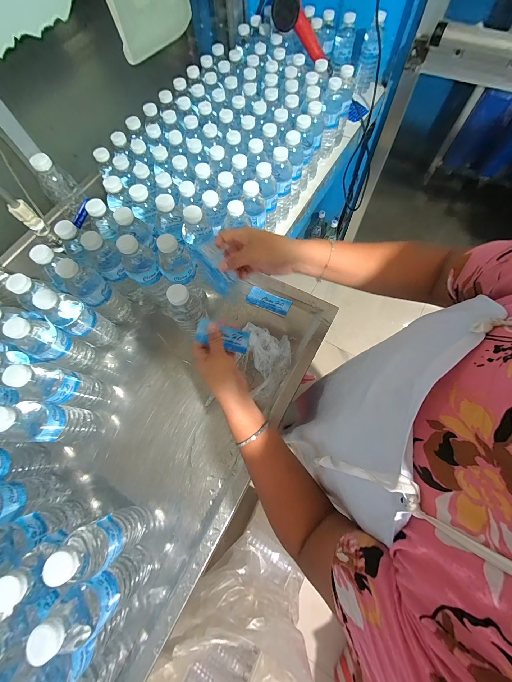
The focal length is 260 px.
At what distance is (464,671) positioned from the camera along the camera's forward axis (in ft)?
0.425

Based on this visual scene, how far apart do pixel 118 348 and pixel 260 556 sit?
24.90 inches

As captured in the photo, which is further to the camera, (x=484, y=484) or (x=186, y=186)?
(x=186, y=186)

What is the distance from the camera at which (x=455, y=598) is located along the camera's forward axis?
0.147 m

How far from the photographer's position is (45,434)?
387 mm

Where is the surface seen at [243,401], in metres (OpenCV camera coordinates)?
(-0.017, 0.083, 0.359)

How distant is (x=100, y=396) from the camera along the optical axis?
510mm

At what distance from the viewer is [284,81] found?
0.639 m

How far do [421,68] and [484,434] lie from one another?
1.099 metres

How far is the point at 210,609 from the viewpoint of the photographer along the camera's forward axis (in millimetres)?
577

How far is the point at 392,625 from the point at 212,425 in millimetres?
357

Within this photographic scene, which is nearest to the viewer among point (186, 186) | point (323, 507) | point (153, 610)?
point (323, 507)

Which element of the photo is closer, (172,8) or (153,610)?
(153,610)

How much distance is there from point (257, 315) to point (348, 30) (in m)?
0.920

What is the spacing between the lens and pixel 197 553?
0.417 meters

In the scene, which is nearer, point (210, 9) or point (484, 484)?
point (484, 484)

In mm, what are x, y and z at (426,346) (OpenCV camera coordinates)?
(169, 5, 259)

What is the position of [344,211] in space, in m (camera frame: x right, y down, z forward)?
(0.454, -0.669, 1.347)

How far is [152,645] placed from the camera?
1.238 ft

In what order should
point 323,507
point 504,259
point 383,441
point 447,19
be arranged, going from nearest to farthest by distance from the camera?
point 383,441 → point 504,259 → point 323,507 → point 447,19

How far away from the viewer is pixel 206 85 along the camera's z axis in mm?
662

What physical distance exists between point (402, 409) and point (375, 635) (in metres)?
0.160

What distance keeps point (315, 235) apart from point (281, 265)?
1.298m
